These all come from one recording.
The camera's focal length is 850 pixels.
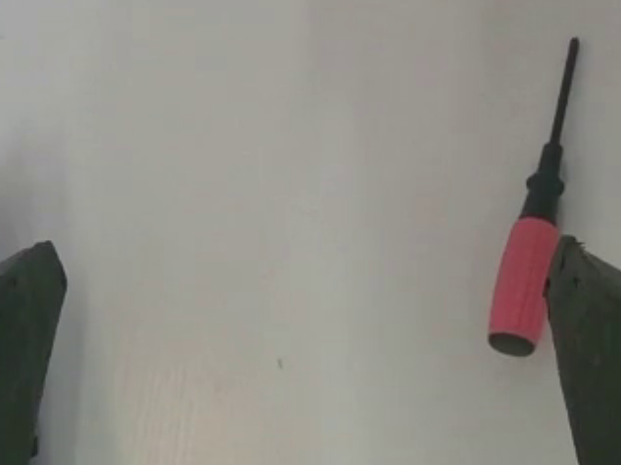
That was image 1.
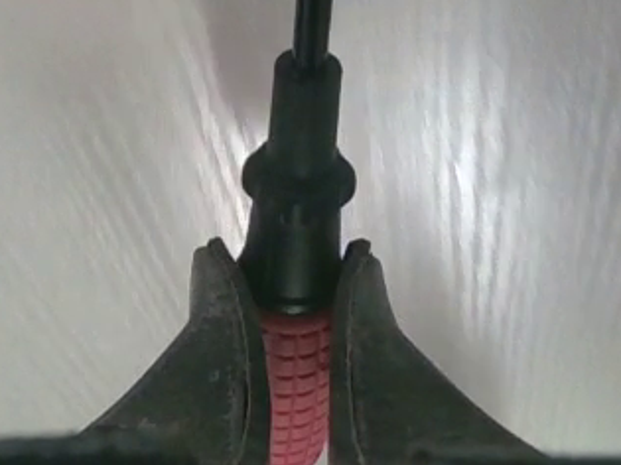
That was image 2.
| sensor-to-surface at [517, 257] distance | 218 mm |
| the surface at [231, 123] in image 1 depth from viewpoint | 450 mm |
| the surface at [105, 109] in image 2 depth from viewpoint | 166 mm |
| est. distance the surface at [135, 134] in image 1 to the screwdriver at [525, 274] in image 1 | 245 mm |
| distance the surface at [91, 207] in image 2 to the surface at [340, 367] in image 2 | 111 mm |
